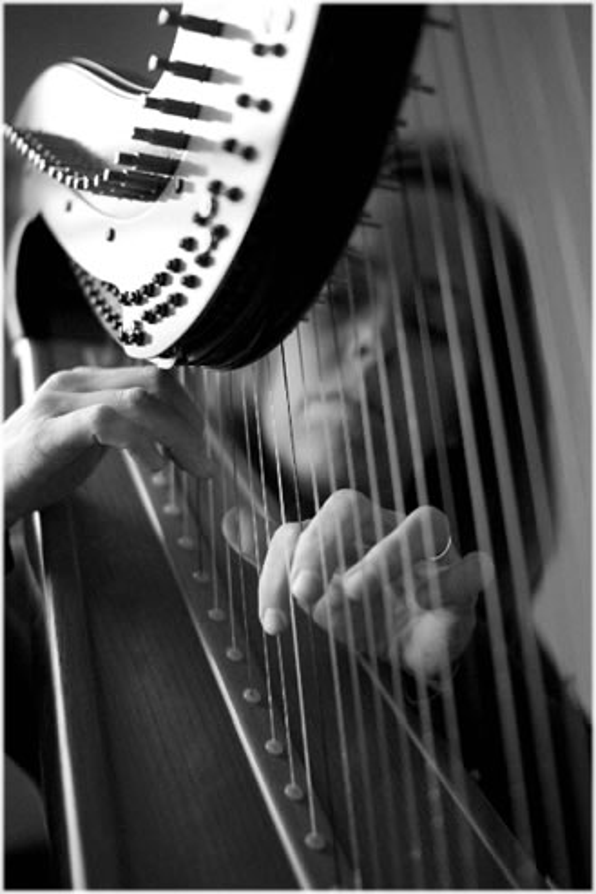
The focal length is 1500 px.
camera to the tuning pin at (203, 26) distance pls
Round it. Maybe 93 cm.
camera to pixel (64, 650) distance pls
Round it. Maybe 112 cm.
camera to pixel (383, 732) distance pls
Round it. Maybe 109 cm.
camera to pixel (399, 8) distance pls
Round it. Maybe 79 cm.
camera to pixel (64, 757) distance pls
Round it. Maybe 101 cm.
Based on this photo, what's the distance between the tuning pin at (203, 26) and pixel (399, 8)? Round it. Around 18 cm, point to point.
